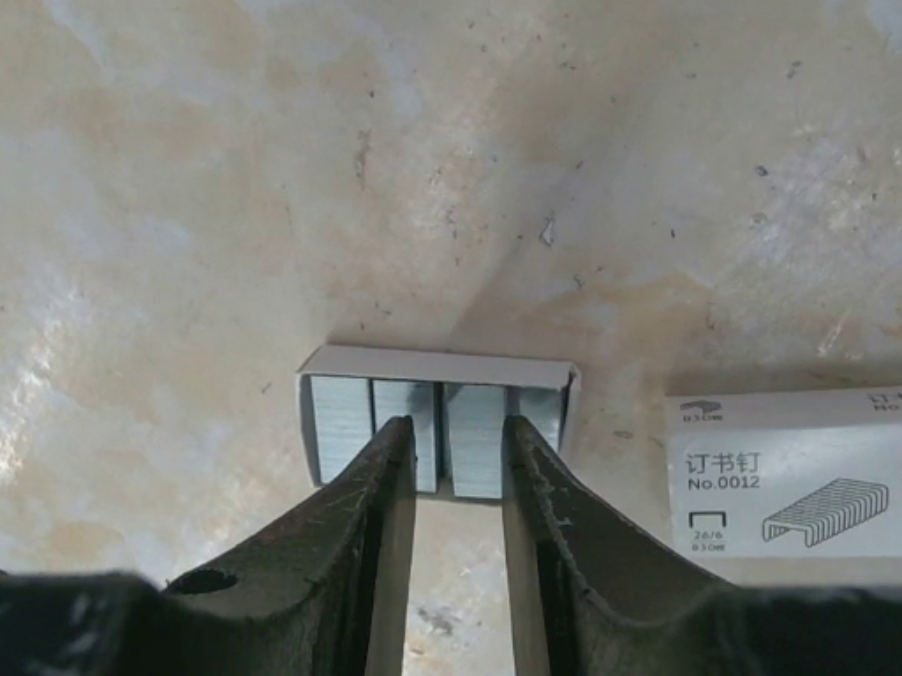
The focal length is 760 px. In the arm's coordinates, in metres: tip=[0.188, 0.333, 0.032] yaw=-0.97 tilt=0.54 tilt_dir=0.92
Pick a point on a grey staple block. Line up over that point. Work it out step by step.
Grey staple block: pixel (402, 398)
Spot straight below the gripper: (462, 416)
Gap right in the picture ≈ -0.012 m
Gap up in the picture ≈ 0.003 m
Picture right, in the arm's axes = (cos(yaw), sin(yaw)) = (cos(-0.97), sin(-0.97)) = (0.565, -0.825)
Picture up, in the arm's axes = (-sin(yaw), cos(yaw)) = (0.825, 0.565)
Move = gap right × picture right + gap up × picture up = -0.012 × (0.565, -0.825) + 0.003 × (0.825, 0.565) = (-0.004, 0.012) m
Target = tip + move = (0.188, 0.333) + (-0.004, 0.012) = (0.184, 0.345) m
Length of the move = √((-0.004)² + 0.012²) = 0.013 m
Lined up to begin with (within 0.02 m)? 0.013 < 0.02, so yes
